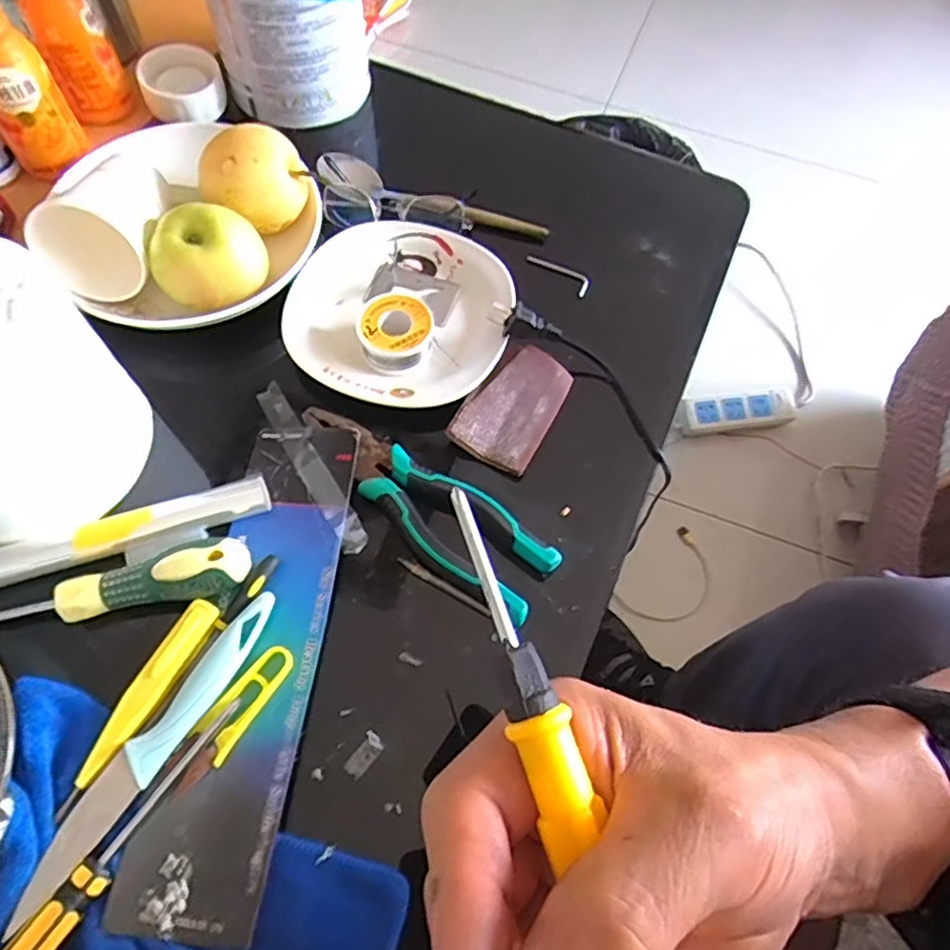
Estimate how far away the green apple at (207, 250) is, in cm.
46.2
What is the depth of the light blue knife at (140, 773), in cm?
35.3
